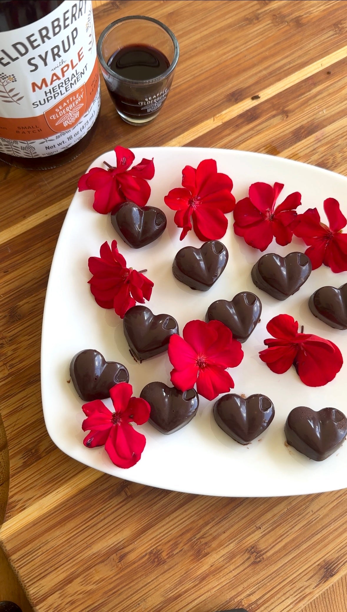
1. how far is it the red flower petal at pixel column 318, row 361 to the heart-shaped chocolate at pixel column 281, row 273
They're about 47 mm apart.
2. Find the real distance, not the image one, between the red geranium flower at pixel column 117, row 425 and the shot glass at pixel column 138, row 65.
That's roughly 191 mm.
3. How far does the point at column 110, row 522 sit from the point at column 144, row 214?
156 mm
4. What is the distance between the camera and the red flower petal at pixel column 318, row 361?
Approximately 340 mm.
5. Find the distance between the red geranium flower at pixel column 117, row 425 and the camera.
327 mm.
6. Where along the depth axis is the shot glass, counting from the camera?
Depth: 370 mm.
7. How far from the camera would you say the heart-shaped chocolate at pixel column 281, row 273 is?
Its depth is about 346 mm.
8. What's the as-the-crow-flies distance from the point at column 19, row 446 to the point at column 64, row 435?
My estimate is 33 mm.
